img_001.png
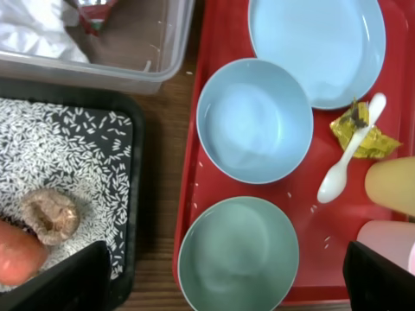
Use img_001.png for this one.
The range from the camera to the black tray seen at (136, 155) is 27 cm.
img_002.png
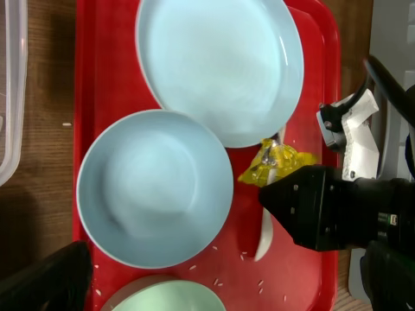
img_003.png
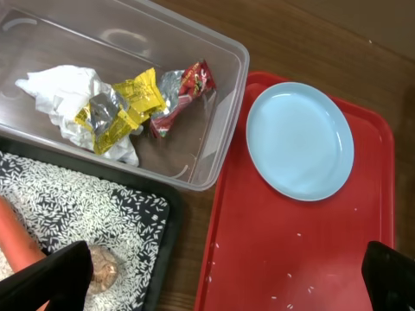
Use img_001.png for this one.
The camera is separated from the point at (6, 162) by 26 cm.
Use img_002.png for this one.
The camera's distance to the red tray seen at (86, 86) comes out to 23 cm.
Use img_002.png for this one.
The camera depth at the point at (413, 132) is 14 cm.
